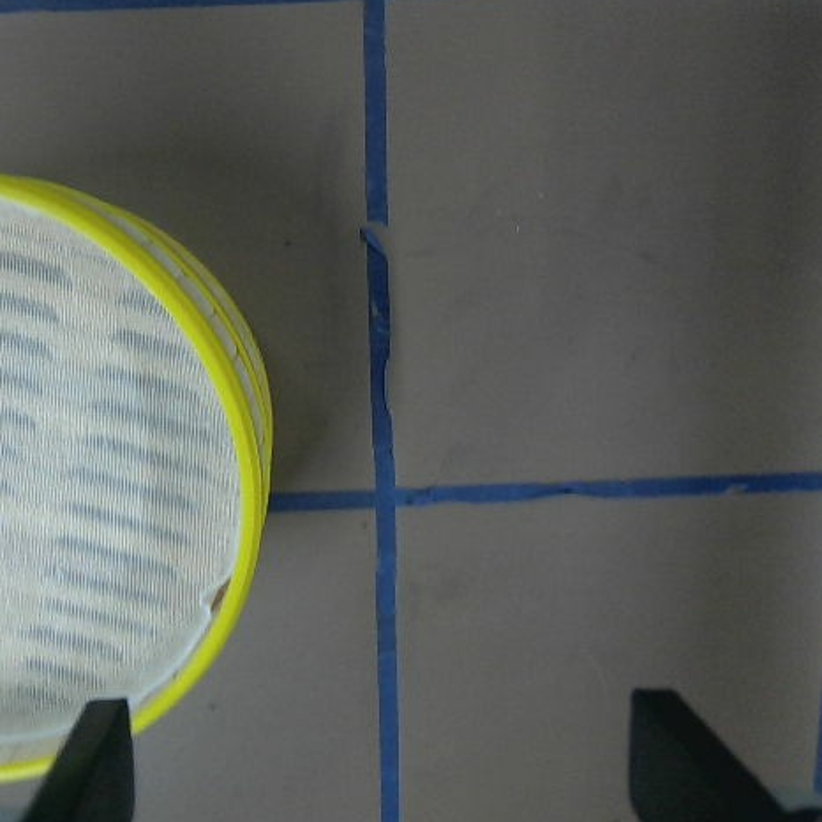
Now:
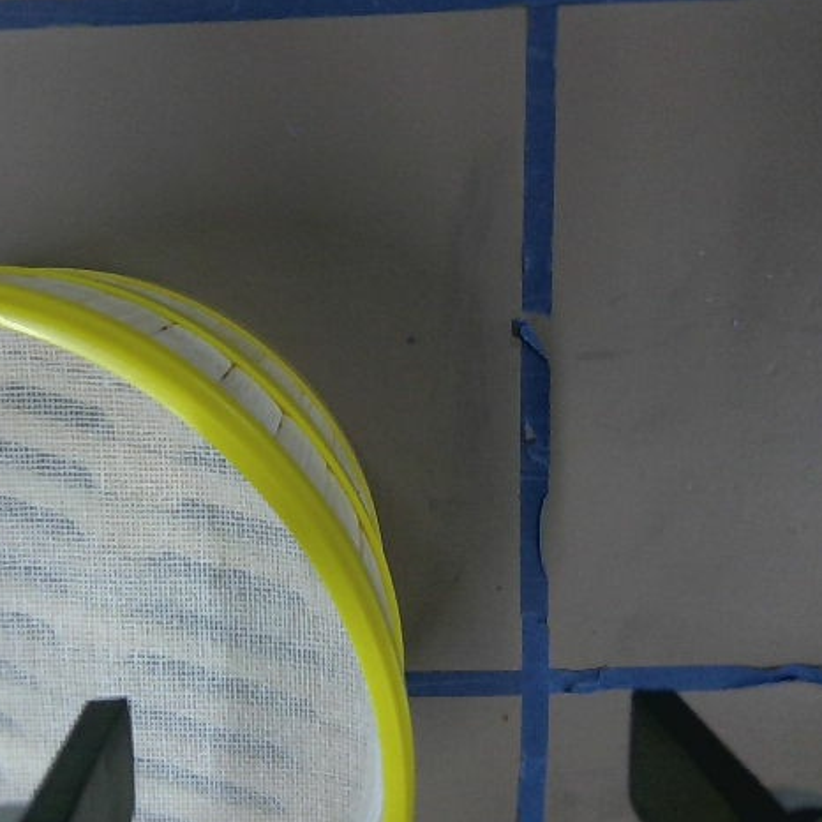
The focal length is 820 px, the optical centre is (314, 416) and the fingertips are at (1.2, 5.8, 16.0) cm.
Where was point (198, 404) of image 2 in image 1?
[127, 252]
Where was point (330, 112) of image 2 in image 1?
[225, 74]
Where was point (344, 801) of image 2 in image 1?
[223, 535]
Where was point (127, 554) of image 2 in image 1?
[82, 367]
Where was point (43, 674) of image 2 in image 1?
[26, 451]
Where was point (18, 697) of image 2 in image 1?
[10, 467]
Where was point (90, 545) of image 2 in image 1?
[57, 361]
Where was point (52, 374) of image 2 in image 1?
[29, 245]
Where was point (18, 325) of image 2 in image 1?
[9, 206]
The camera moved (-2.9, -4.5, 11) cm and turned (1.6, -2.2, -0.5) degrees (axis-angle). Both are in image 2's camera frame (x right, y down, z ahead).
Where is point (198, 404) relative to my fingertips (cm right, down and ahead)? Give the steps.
Match in image 1: (127, 252)
Lens distortion: small
Without the rotation = (127, 252) rotated by (-1.6, 2.2, 0.5) degrees = (162, 275)
Disparity in y = 275 - 404 = -129 px
Pixels from centre = 275 - 416 = -141 px
Depth = (focal length * move down - pixels from centre * move ahead) / disparity = (820 * (-4.5) - (-141) * 11) / (-129) = (-3690 - (-1551)) / (-129) = -2139 / (-129) = 16.6 cm
Right of the camera = (x - centre x) * depth / focal length = (198 - 314) * 16.6 / 820 = -2.3 cm
Down from the camera = (y - centre y) * depth / focal length = (404 - 416) * 16.6 / 820 = -0.2 cm
From the fingertips = (right, down, depth) - fingertips = (-2.3, -0.2, 16.6) - (1.2, 5.8, 16.0) = (-3.5, -6.0, 0.6) cm
If I closed now, would that point be between the fingertips? no
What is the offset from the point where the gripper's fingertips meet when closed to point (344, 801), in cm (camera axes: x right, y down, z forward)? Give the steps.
Match in image 1: (223, 535)
Lens distortion: small
Without the rotation = (223, 535) rotated by (-1.6, 2.2, 0.5) degrees = (253, 557)
Disparity in y = 557 - 801 = -244 px
Pixels from centre = 557 - 416 = 141 px
Depth = (focal length * move down - pixels from centre * move ahead) / disparity = (820 * (-4.5) - 141 * 11) / (-244) = (-3690 - 1551) / (-244) = -5241 / (-244) = 21.5 cm
Right of the camera = (x - centre x) * depth / focal length = (344 - 314) * 21.5 / 820 = 0.8 cm
Down from the camera = (y - centre y) * depth / focal length = (801 - 416) * 21.5 / 820 = 10.1 cm
From the fingertips = (right, down, depth) - fingertips = (0.8, 10.1, 21.5) - (1.2, 5.8, 16.0) = (-0.4, 4.3, 5.5) cm
If I closed now, would that point be between the fingertips? no
